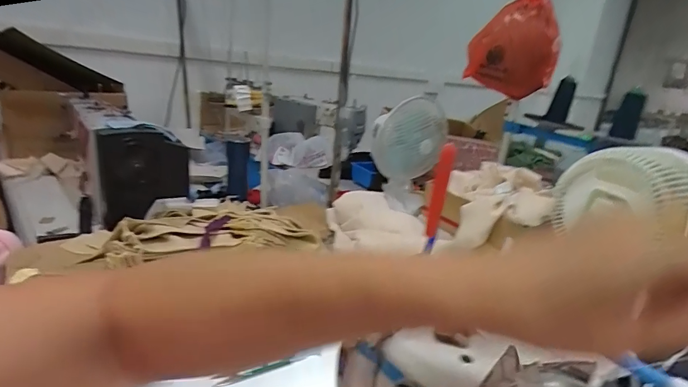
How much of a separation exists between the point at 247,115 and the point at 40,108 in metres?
0.620

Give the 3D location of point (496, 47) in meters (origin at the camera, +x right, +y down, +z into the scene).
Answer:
(0.308, -0.295, 0.814)

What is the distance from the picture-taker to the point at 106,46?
169.1 cm

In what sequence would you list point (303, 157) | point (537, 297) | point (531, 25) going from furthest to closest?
point (303, 157), point (531, 25), point (537, 297)

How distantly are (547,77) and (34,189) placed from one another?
1315 mm

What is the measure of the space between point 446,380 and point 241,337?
12.3 cm

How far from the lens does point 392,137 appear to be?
101.8cm

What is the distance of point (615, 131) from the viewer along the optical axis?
80.8 centimetres

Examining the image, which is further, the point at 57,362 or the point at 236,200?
the point at 236,200

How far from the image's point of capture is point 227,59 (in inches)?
70.58

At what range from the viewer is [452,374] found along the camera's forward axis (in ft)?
0.792

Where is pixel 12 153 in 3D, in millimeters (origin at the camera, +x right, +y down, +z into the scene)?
(-1034, -124, 1255)

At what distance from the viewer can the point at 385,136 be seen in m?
1.015

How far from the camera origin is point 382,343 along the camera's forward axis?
10.56 inches

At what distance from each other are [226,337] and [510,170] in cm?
80.2

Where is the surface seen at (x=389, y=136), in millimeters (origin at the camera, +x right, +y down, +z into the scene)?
(116, -143, 1017)

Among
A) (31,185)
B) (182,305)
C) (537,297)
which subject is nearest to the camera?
(537,297)

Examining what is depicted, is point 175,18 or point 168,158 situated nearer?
point 168,158

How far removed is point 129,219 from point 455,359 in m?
0.509

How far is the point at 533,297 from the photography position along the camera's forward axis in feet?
0.601

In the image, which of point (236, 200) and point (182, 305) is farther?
point (236, 200)

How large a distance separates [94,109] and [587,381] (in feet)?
3.639

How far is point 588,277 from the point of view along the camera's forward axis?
0.176 m
